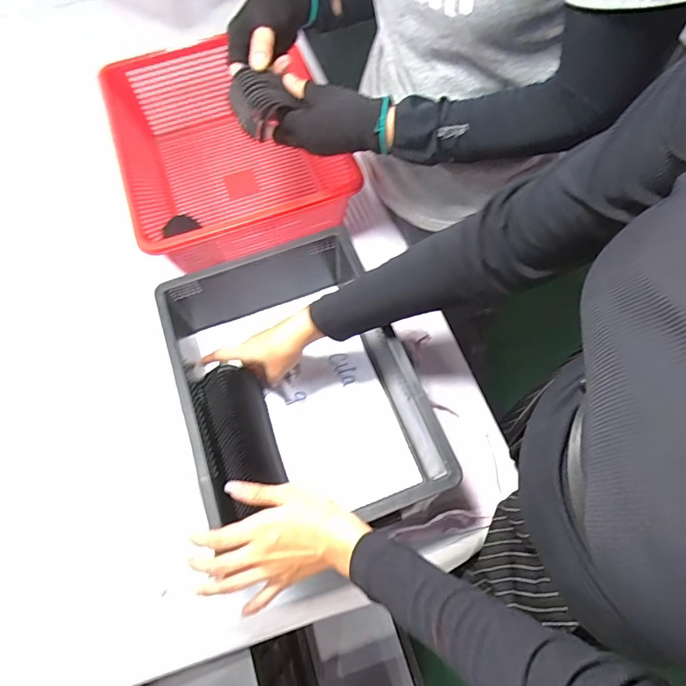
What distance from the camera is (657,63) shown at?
38.6 centimetres

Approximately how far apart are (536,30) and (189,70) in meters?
0.58

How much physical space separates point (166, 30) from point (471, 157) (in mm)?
1044

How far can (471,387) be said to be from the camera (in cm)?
59.7

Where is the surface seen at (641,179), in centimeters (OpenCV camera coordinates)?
(17.9, -9.8, 26.9)

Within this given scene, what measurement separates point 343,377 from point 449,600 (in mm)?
323

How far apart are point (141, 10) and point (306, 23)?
811mm

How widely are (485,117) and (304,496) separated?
404mm

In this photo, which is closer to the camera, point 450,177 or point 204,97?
point 450,177

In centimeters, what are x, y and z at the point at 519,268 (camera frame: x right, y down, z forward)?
(15.1, -6.4, 38.3)

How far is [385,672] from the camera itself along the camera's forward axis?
1.06m

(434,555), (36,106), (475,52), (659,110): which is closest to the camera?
(659,110)

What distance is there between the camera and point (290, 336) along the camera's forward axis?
0.49 m

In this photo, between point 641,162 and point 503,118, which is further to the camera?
point 503,118

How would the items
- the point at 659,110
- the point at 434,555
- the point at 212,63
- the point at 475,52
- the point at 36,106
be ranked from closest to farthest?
the point at 659,110, the point at 475,52, the point at 434,555, the point at 212,63, the point at 36,106

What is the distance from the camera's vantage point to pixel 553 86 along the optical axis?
424mm

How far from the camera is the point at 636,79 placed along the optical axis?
1.295 feet

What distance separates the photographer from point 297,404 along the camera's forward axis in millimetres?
602

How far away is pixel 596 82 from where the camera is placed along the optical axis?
1.330ft

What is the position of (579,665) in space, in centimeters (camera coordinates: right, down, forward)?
(14.1, 19.3, 26.9)

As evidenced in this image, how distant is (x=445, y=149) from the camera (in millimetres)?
467

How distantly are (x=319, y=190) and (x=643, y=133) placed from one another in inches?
15.33

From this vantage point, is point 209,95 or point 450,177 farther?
point 209,95
